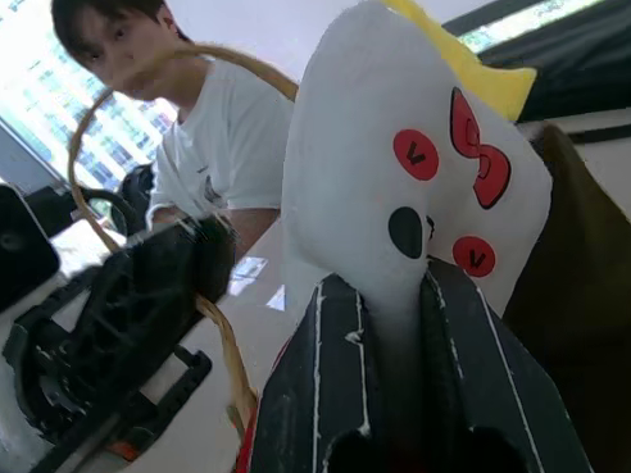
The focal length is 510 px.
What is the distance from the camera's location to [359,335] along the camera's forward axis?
0.07 m

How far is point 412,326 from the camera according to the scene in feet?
0.26

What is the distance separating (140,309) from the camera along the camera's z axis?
154mm

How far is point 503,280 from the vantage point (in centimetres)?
11.7

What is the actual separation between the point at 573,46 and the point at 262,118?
552mm

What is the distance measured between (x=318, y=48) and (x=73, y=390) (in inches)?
5.14

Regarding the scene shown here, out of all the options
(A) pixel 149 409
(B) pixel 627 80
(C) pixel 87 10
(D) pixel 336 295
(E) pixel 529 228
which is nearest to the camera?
(D) pixel 336 295

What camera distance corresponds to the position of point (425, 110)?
0.09 m

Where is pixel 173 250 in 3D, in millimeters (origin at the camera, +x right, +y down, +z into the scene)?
(-39, 4, 142)

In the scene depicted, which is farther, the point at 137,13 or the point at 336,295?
the point at 137,13

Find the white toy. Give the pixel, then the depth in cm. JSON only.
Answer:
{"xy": [404, 159], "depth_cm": 8.9}

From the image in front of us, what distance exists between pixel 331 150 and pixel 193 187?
897 millimetres

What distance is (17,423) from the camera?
0.17 meters

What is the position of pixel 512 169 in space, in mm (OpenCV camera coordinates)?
(46, -15, 116)

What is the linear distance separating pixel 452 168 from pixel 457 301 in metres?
0.04

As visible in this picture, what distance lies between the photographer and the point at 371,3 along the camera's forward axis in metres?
0.10

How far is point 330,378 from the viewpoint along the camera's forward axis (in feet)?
0.21

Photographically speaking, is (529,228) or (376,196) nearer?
(376,196)
